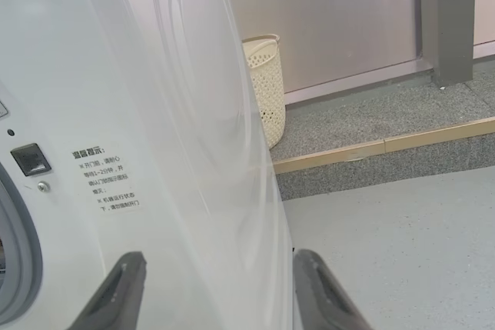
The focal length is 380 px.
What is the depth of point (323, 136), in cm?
102.4
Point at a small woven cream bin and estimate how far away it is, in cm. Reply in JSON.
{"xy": [260, 48], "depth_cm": 88.6}
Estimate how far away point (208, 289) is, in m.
0.31
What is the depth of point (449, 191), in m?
0.87
